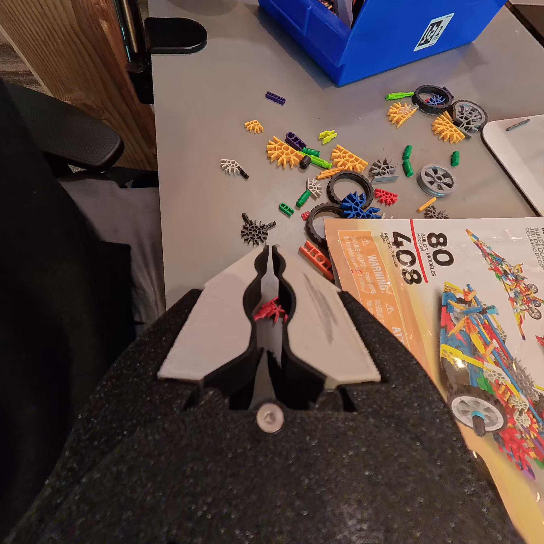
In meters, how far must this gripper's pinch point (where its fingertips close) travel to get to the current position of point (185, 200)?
0.103

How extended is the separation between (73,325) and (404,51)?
1.494ft

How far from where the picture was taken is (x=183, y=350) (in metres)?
0.071

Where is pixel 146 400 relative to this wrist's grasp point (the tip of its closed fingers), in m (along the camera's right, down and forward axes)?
(-0.033, 0.048, -0.094)

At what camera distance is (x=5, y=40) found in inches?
51.18

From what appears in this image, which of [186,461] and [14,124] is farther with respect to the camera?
[14,124]

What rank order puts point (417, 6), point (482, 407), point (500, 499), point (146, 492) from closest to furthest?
point (146, 492), point (500, 499), point (482, 407), point (417, 6)

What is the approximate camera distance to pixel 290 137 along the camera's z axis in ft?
0.777

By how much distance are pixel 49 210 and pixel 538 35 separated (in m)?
0.728

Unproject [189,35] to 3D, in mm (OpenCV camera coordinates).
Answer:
(-98, -281, 272)

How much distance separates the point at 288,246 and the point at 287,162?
3.66 inches

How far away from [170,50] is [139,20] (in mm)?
87

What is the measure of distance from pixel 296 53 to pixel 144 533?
410 millimetres

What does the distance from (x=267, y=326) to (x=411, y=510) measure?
135mm

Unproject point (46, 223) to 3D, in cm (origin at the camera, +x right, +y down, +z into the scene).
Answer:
(-17.8, -3.8, 17.9)

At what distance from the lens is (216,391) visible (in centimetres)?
5.9

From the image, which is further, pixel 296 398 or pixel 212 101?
pixel 212 101

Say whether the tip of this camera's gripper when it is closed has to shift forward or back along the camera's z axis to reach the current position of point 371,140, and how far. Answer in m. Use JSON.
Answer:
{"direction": "forward", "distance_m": 0.098}

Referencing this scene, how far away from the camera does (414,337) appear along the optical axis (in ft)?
0.540

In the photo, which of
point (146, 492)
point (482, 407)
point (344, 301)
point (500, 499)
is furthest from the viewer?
point (482, 407)

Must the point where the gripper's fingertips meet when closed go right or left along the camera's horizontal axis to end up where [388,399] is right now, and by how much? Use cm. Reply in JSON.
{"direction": "right", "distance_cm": 2.9}

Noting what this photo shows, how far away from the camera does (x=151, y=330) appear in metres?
0.077

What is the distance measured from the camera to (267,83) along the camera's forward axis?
0.265 m

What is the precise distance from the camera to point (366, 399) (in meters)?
0.059

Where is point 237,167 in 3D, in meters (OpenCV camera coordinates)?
(-0.033, -0.098, 0.215)

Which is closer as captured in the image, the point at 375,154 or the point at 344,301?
the point at 344,301

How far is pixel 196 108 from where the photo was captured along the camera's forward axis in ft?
0.788
